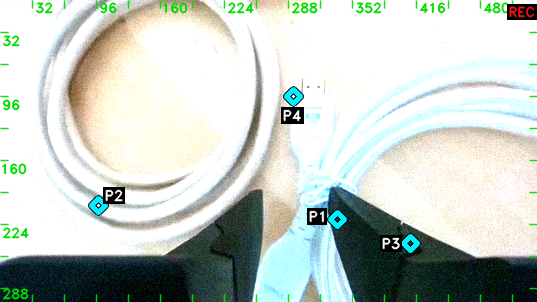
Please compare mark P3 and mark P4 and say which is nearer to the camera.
mark P3
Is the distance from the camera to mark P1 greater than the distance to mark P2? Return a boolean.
false
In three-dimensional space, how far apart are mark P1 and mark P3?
3.4cm
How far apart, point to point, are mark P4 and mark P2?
11.1cm
